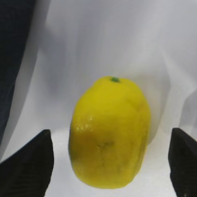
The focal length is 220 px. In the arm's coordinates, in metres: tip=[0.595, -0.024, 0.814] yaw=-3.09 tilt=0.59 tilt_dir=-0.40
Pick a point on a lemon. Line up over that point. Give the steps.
Lemon: at (110, 132)
Where the gripper would land: (109, 143)
Gap right in the image ≈ 0.007 m
Gap up in the image ≈ 0.010 m
Image right, in the arm's axes = (cos(yaw), sin(yaw)) = (cos(-3.09), sin(-3.09)) = (-0.999, -0.052)
Image up, in the arm's axes = (-sin(yaw), cos(yaw)) = (0.052, -0.999)
Move = gap right · image right + gap up · image up = 0.007 · (-0.999, -0.052) + 0.010 · (0.052, -0.999) = (-0.006, -0.010) m
New position = tip + move = (0.595, -0.024) + (-0.006, -0.010) = (0.589, -0.034) m
Distance to move = √((-0.006)² + (-0.010)²) = 0.012 m
Lined up already (within 0.02 m)? 0.012 < 0.02, so yes
